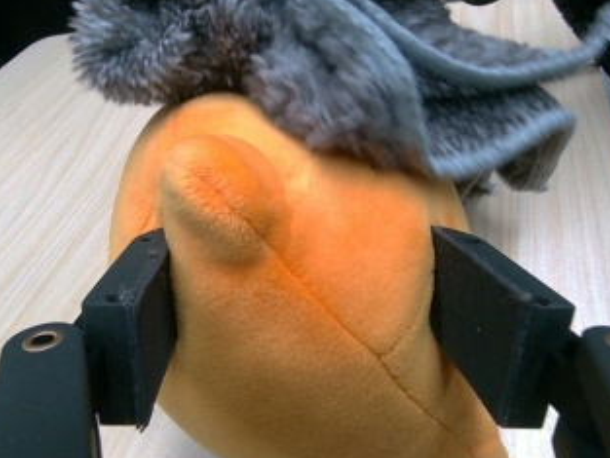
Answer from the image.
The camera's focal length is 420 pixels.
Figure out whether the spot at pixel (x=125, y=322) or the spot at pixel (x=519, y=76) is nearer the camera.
spot at pixel (x=125, y=322)
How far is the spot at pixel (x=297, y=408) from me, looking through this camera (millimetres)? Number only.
77
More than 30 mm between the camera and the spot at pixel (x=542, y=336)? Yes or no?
Yes.
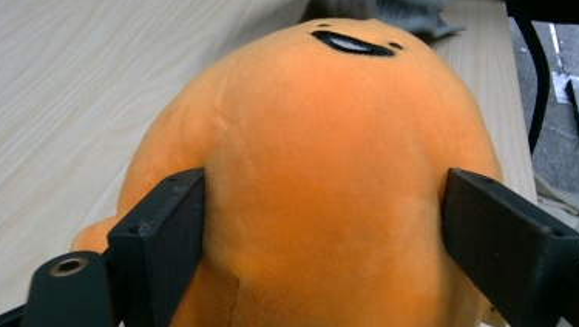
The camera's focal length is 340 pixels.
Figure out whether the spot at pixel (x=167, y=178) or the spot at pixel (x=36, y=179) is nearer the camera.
spot at pixel (x=167, y=178)
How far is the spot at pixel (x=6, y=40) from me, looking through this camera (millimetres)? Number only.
278
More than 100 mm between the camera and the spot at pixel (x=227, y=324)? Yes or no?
No.
